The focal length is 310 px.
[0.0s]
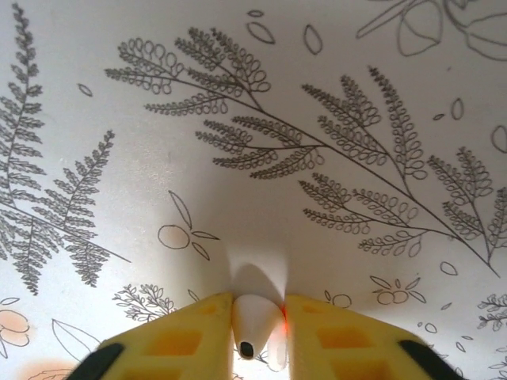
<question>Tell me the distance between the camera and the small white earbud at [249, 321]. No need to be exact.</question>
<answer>3 in</answer>
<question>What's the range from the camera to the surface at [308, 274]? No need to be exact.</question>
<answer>3 in</answer>
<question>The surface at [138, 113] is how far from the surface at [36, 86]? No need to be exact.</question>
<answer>1 in</answer>
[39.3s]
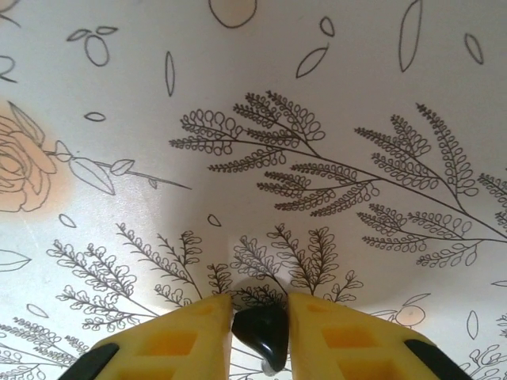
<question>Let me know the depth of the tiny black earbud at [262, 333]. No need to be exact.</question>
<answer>3 in</answer>
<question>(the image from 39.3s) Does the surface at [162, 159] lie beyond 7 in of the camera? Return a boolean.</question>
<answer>False</answer>
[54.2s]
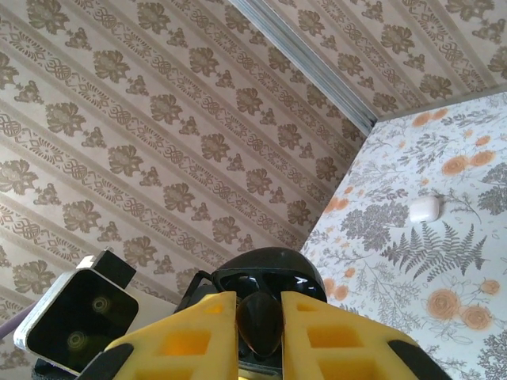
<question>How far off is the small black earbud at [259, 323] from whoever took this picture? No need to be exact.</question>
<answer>3 in</answer>
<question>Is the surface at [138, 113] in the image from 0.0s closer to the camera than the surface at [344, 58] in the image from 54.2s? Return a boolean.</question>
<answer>True</answer>
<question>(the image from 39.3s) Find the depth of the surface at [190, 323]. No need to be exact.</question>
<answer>3 in</answer>
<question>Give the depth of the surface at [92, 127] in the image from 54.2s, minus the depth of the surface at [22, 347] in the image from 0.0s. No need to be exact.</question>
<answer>20 in</answer>
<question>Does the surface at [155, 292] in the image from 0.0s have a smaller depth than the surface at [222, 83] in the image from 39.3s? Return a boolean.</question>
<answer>False</answer>
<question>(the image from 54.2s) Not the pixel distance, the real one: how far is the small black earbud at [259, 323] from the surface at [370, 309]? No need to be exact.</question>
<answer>18 in</answer>
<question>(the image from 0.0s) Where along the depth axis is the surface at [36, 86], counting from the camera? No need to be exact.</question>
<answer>3 in</answer>
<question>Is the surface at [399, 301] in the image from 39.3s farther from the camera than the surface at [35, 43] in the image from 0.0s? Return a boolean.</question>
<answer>True</answer>
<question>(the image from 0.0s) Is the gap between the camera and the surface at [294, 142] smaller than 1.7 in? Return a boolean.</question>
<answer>False</answer>
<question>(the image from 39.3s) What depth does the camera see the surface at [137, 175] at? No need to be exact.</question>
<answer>3 in</answer>
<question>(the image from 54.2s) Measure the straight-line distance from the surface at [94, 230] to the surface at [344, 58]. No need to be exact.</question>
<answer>27 in</answer>
